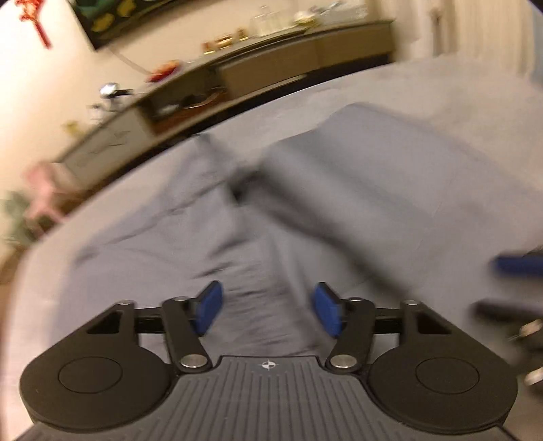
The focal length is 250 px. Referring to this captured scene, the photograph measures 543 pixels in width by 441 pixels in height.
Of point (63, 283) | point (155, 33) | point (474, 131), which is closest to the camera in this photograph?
point (474, 131)

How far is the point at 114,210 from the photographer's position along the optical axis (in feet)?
1.026

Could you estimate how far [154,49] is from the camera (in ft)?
4.061

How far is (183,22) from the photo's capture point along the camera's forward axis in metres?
1.164

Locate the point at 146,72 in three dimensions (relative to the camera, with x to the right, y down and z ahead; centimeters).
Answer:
(-80.6, -104.7, 133.5)

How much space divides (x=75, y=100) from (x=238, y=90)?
1.219 meters

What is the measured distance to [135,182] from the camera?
34.2 centimetres

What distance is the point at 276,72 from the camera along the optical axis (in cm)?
124.3

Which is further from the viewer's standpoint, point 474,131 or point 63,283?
point 63,283

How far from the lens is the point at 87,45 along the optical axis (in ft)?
3.381

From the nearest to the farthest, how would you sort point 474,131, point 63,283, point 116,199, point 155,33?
point 474,131 → point 63,283 → point 116,199 → point 155,33

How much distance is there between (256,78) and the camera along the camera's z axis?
124.7cm

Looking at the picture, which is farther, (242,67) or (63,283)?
(242,67)

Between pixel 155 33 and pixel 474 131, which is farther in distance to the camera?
pixel 155 33

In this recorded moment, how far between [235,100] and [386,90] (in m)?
1.187

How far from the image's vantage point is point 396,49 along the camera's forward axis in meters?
1.284

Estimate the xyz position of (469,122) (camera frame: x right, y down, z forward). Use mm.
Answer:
(241, -128, 214)

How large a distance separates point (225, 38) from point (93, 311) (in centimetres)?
170.1

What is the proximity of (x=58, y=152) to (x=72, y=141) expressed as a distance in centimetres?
52.7

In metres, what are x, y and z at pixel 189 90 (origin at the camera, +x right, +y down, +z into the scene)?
(-0.506, -0.907, 1.441)

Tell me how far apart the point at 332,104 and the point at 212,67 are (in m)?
1.254

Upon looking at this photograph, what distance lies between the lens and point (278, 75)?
126.1 cm

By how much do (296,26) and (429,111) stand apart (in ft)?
4.905
